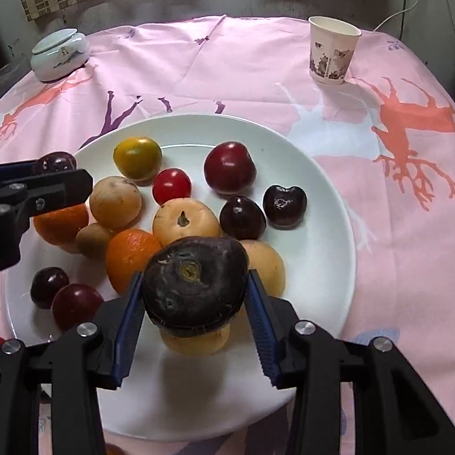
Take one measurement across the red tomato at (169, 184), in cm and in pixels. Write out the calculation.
Physical span ≈ 3.0 cm
Opposite edges: (152, 190), (189, 179)
Span in pixels = √((189 − 152)² + (190 − 179)²) = 39 px
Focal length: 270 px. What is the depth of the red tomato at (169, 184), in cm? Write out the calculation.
Distance = focal length × physical span ÷ span in pixels = 270 × 3.0 ÷ 39 = 20.8 cm
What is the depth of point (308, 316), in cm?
14.5
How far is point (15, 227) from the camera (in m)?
0.067
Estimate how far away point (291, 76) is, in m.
0.325
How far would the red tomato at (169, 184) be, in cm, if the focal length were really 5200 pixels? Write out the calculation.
Distance = focal length × physical span ÷ span in pixels = 5200 × 3.0 ÷ 39 = 400.0 cm
